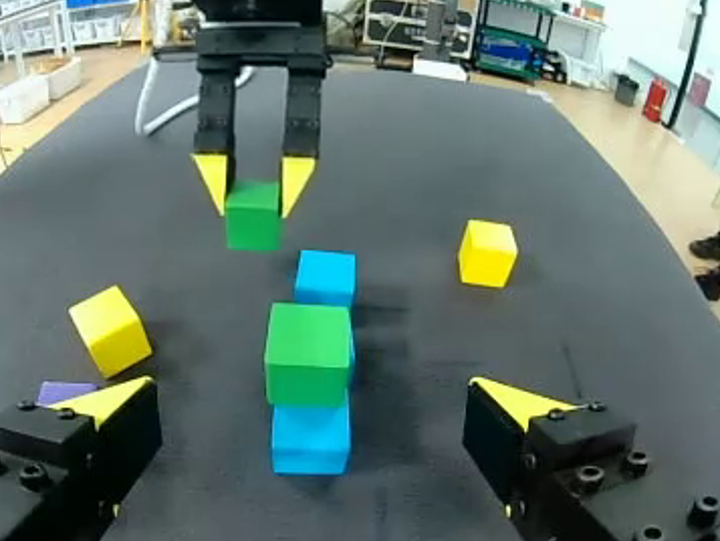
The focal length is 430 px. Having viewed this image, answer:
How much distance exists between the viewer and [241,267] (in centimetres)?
26.2

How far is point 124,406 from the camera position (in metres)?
0.080

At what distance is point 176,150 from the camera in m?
0.368

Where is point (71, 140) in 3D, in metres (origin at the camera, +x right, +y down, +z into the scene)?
(-0.313, -0.138, 0.373)

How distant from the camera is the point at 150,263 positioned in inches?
9.98

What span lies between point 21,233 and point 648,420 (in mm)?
451

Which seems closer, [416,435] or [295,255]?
[416,435]

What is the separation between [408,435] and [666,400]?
170 millimetres

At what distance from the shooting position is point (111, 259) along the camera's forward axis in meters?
0.251

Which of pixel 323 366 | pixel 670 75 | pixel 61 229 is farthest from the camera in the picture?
pixel 670 75

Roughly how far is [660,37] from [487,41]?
212.5cm

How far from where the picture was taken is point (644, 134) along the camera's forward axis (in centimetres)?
303.0

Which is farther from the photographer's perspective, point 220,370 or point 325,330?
point 220,370

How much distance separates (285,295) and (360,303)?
44 mm

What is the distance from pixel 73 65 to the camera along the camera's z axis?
2.441 metres

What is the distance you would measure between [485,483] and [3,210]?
0.404m

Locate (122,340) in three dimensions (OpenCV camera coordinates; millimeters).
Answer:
(-115, 36, 183)

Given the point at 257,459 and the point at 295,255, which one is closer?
the point at 257,459

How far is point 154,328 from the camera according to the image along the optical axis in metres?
0.216

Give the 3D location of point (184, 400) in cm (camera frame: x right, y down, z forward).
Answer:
(-8.3, 6.4, 18.7)

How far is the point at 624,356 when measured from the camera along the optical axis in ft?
0.768

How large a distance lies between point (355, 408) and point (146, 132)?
1.181 ft

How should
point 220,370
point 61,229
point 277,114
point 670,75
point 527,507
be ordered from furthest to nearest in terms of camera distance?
point 670,75 > point 277,114 > point 61,229 > point 220,370 > point 527,507
